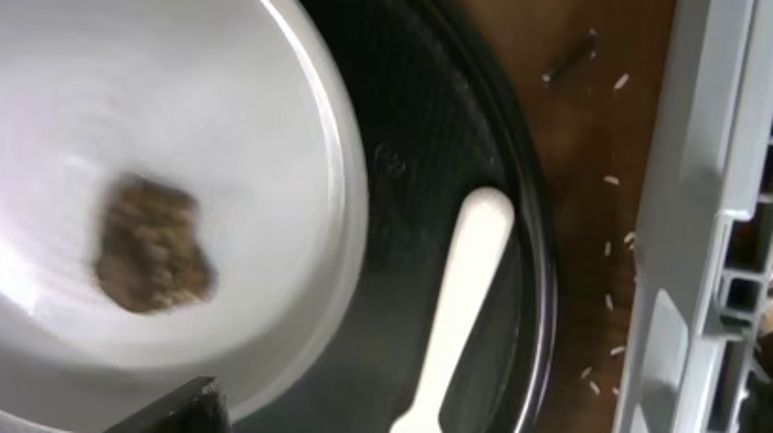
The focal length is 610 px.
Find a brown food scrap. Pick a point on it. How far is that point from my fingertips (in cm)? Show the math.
Where the fingertips would meet: at (474, 414), depth ≈ 9.5 cm
Brown food scrap: at (155, 275), depth ≈ 26.8 cm
Ahead = object depth - fingertip depth = 26.8 - 9.5 = 17.3 cm
Right of the fingertips ≈ -14.1 cm
Down from the fingertips ≈ 0.3 cm
Total distance = √(ahead² + right² + down²) = √(17.3² + (-14.1)² + 0.3²) = 22.3 cm
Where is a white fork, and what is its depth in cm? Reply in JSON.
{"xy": [487, 211], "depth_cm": 25.0}
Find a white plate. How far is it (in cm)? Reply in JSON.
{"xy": [100, 49], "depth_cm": 24.7}
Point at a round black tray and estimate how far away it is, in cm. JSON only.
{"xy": [432, 96], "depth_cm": 25.2}
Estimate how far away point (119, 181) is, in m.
0.261
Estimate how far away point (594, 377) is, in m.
0.265
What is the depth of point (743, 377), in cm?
15.9
